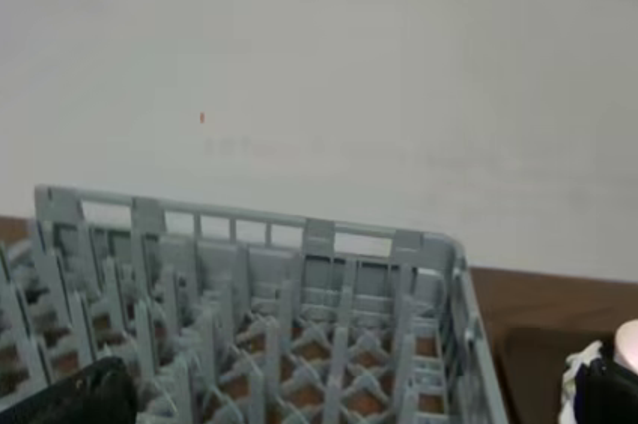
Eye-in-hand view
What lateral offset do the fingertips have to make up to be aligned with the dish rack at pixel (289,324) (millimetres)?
Left: 61 millimetres
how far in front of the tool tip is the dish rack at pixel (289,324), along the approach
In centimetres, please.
Approximately 31.4 centimetres
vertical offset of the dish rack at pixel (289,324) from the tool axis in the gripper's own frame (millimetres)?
Down: 237 millimetres
